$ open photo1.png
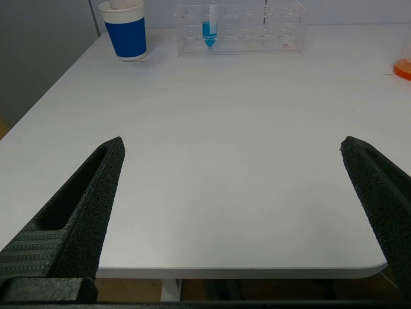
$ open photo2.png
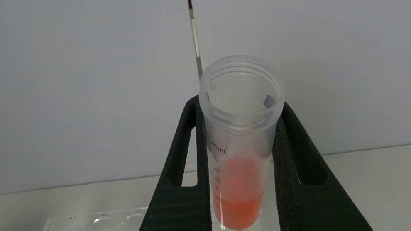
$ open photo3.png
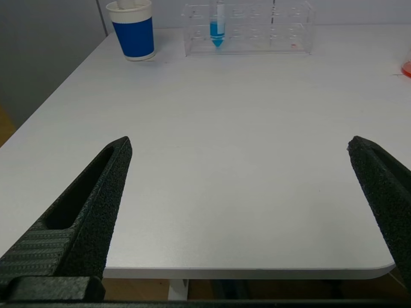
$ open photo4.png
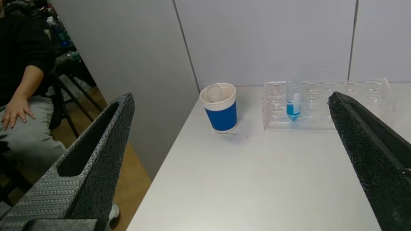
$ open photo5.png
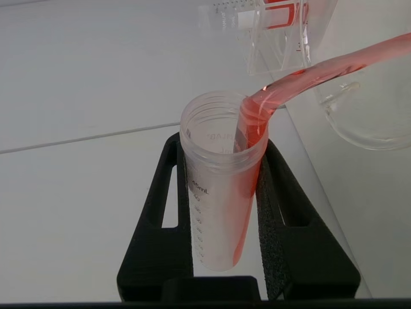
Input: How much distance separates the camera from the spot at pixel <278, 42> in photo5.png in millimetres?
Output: ~285 mm
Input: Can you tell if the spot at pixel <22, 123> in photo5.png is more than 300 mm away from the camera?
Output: yes
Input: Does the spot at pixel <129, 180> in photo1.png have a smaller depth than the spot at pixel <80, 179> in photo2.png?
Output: yes
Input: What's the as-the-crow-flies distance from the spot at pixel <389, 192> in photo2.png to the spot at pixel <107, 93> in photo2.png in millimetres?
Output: ~405 mm
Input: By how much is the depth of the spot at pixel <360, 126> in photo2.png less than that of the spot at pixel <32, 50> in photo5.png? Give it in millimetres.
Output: 94 mm
